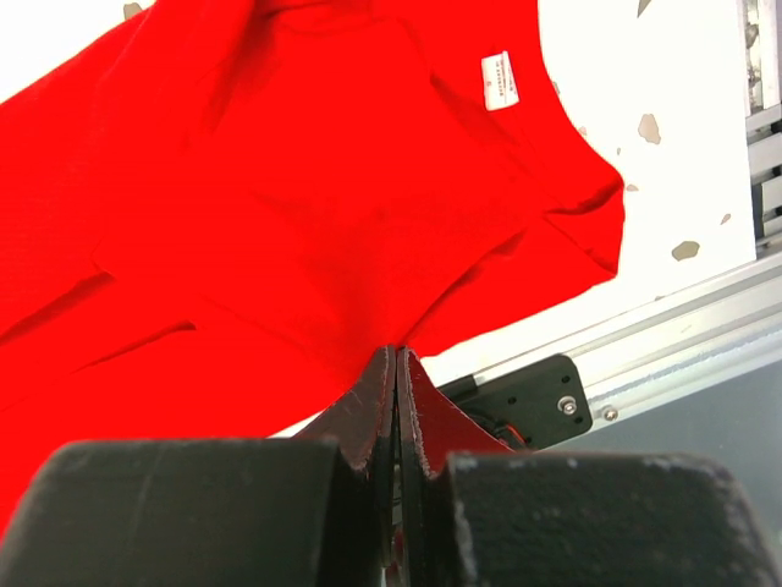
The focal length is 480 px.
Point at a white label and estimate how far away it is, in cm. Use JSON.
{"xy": [501, 92], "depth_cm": 25.1}
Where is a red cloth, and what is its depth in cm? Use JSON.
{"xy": [259, 192], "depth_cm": 26.7}
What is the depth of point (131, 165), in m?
0.253
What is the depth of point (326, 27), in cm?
23.7
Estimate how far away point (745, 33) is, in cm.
27.5
